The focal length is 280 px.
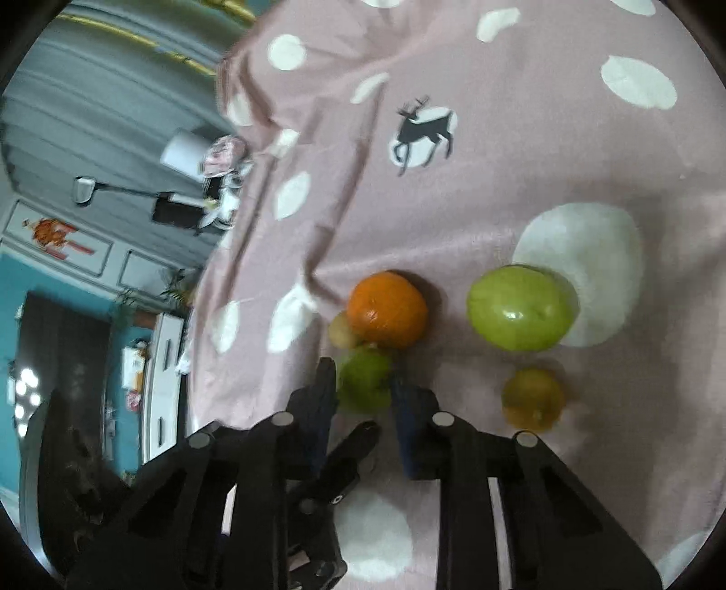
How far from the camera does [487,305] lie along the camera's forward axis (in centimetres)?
10.6

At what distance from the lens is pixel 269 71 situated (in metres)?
0.334

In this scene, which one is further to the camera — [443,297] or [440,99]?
[440,99]

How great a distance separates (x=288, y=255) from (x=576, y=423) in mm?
276

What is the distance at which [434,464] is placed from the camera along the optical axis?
6.5 cm

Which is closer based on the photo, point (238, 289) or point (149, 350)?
point (238, 289)

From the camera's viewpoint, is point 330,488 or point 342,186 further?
point 342,186

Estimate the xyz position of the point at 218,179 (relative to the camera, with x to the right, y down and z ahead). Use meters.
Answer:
(-0.355, -0.284, 0.567)

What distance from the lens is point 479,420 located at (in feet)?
0.385

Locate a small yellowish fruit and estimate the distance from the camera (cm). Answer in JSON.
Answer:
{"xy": [341, 330], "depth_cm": 16.8}

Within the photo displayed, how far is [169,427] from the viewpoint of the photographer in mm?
1395

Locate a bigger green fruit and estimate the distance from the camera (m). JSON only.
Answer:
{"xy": [522, 309], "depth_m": 0.094}

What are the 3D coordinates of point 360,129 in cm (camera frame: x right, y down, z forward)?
(-0.4, -18.2, 26.5)

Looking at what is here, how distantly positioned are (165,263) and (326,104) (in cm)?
221.5

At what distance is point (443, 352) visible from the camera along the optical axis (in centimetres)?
14.2

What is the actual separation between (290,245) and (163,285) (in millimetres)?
2226

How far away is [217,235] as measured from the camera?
64.28 inches

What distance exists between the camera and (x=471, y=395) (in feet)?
0.407

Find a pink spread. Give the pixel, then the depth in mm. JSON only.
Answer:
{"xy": [522, 173], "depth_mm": 132}

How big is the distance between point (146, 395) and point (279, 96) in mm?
1946
